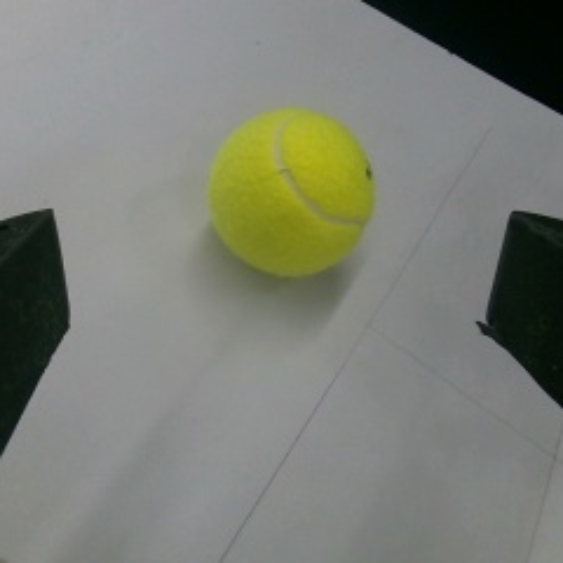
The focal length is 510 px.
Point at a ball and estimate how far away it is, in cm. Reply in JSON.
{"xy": [289, 191], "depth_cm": 17.8}
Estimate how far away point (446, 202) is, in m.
0.282
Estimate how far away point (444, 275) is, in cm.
25.2
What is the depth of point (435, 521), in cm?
18.4
